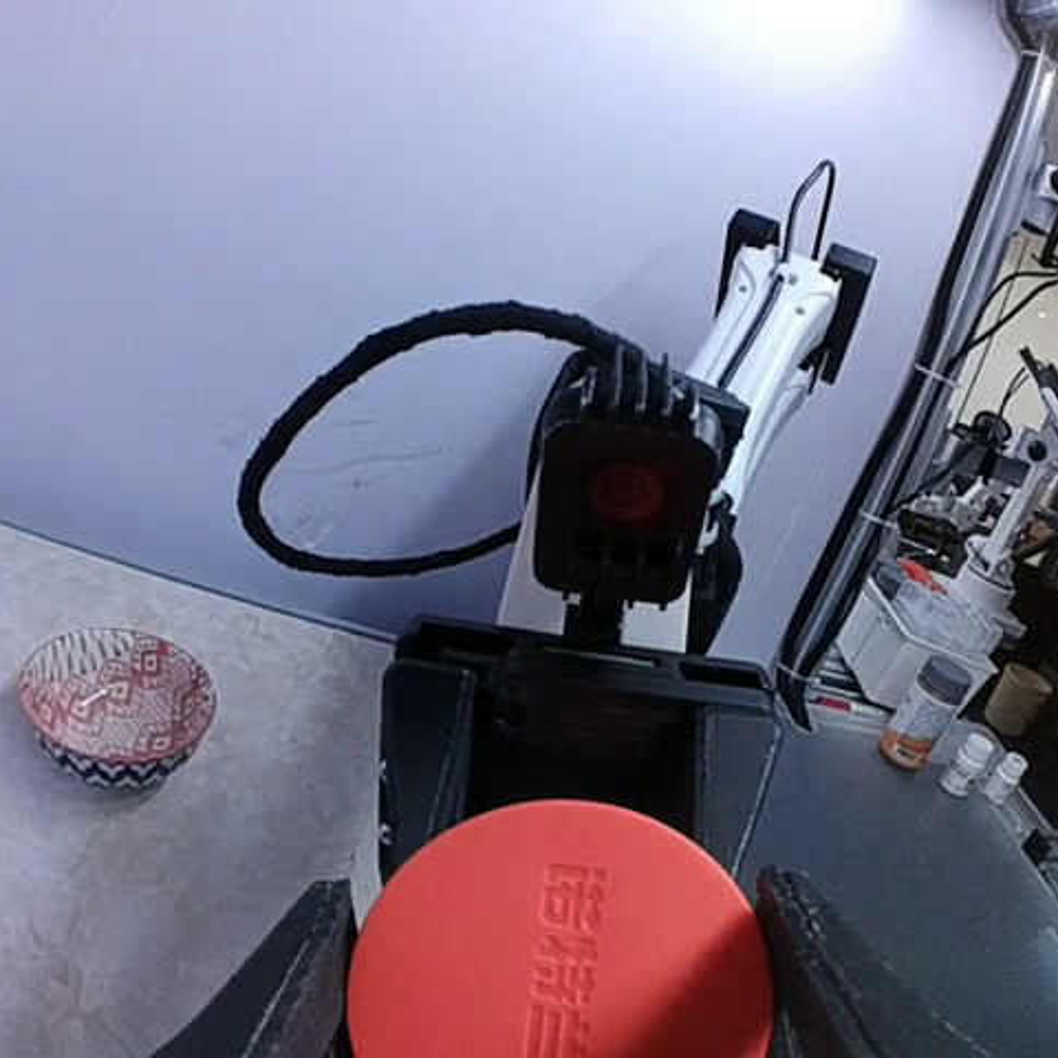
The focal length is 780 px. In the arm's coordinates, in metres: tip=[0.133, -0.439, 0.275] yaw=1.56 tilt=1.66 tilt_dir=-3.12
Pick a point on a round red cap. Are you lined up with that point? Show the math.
Round red cap: pixel (556, 926)
Spot straight below the gripper: (557, 915)
Error right in the picture ~ -0.003 m
Error up in the picture ~ -0.010 m
Picture right, in the arm's axes = (cos(yaw), sin(yaw)) = (cos(1.56), sin(1.56)) = (0.011, 1.000)
Picture up, in the arm's axes = (-sin(yaw), cos(yaw)) = (-1.000, 0.011)
Move = error right * picture right + error up * picture up = -0.003 * (0.011, 1.000) + (-0.010) * (-1.000, 0.011) = (0.010, -0.003) m
New position = tip + move = (0.133, -0.439) + (0.010, -0.003) = (0.143, -0.442) m
Distance to move = sqrt(0.010**2 + (-0.003)**2) = 0.010 m
Lined up (within 0.02 m)? 0.010 < 0.02, so yes
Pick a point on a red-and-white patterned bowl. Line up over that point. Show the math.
Red-and-white patterned bowl: pixel (120, 704)
Spot straight below the gripper: (557, 915)
Error right in the picture ~ -0.202 m
Error up in the picture ~ 0.292 m
Picture right, in the arm's axes = (cos(yaw), sin(yaw)) = (cos(1.56), sin(1.56)) = (0.011, 1.000)
Picture up, in the arm's axes = (-sin(yaw), cos(yaw)) = (-1.000, 0.011)
Move = error right * picture right + error up * picture up = -0.202 * (0.011, 1.000) + 0.292 * (-1.000, 0.011) = (-0.294, -0.199) m
New position = tip + move = (0.133, -0.439) + (-0.294, -0.199) = (-0.161, -0.638) m
Distance to move = sqrt((-0.294)**2 + (-0.199)**2) = 0.355 m
Lined up to begin with (within 0.02 m)? 0.355 >= 0.02, so no
